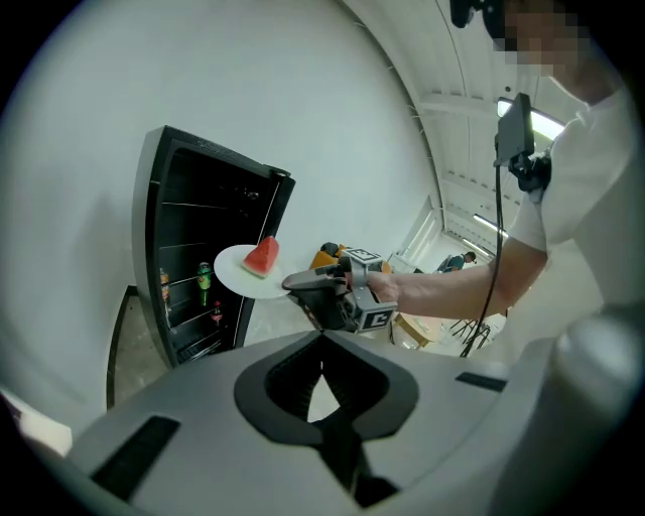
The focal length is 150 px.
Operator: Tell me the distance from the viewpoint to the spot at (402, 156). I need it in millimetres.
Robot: ~1674 mm
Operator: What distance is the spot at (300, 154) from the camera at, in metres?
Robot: ~1.030 m
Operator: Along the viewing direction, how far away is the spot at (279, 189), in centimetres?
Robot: ~48.2 cm
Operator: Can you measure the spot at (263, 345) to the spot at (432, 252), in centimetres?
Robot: ~696.0 cm
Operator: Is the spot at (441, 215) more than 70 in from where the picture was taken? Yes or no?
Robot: yes
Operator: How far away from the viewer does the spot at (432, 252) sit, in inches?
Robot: ~212.4 in
